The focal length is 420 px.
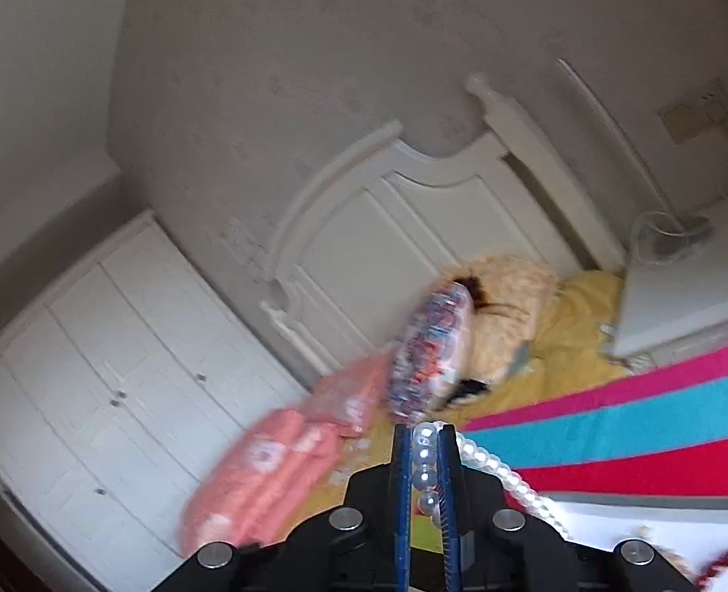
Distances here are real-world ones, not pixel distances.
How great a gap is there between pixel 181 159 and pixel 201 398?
1256mm

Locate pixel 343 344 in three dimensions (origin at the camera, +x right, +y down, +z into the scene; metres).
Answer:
(-0.092, 0.214, 1.846)

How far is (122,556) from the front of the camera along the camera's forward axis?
157.8 centimetres

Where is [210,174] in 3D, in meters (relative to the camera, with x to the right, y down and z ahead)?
(-0.704, -0.557, 1.755)

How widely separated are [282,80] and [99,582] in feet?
7.96

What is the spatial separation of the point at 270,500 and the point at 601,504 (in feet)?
3.76

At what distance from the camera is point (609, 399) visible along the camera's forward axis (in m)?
0.35

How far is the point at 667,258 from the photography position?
68.4 cm

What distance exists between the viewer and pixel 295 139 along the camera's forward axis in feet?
4.43

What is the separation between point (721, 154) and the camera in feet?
2.00

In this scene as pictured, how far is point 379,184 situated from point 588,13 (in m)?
0.75

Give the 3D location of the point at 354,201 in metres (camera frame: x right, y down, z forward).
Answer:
(-0.032, -0.298, 1.296)

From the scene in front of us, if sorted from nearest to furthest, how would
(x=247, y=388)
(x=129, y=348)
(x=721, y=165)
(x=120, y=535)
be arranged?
(x=721, y=165) → (x=120, y=535) → (x=129, y=348) → (x=247, y=388)

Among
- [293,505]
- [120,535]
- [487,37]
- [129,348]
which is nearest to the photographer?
[487,37]

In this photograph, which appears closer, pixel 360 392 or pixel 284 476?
pixel 284 476

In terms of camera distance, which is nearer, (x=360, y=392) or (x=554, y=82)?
(x=554, y=82)

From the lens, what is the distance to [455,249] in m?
1.18

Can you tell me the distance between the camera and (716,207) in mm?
652

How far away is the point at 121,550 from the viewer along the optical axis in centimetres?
159.1

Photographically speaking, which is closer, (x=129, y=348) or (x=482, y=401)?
(x=482, y=401)

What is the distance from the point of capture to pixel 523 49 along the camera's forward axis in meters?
0.77

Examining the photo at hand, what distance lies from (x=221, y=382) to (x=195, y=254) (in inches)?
29.45

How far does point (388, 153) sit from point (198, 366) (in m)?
1.66
